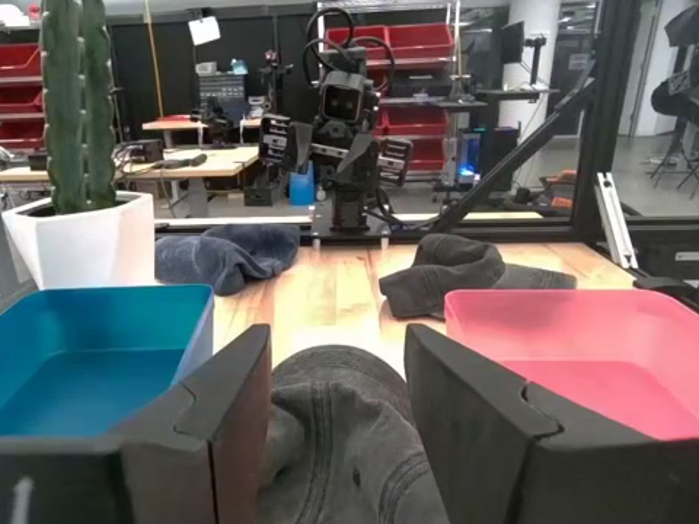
The lateral shift required before the jaws line up with the blue bin seen at (x=85, y=350) is 22.9 cm left.
For the arm to point straight at the blue bin seen at (x=85, y=350), its up/down shift in the gripper's own frame is 18.8 cm down.
Along the gripper's pointing direction, the blue bin seen at (x=85, y=350) lies ahead of the fingertips by 32.4 cm.
